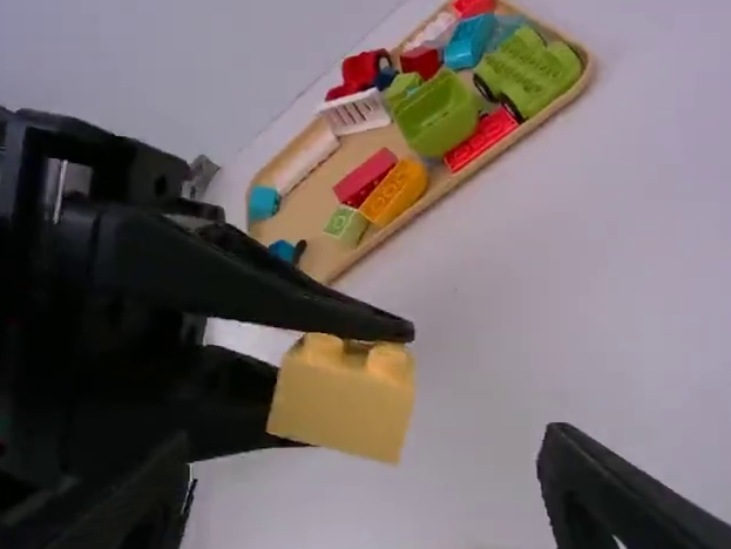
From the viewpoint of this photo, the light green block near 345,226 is 0.422 metres away.
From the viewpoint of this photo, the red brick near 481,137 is 0.387 metres away.
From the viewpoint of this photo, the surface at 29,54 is 0.608 metres away.
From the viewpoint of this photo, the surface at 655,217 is 0.279 metres away.
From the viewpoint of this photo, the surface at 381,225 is 0.407 metres away.
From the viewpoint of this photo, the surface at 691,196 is 0.272 metres away.
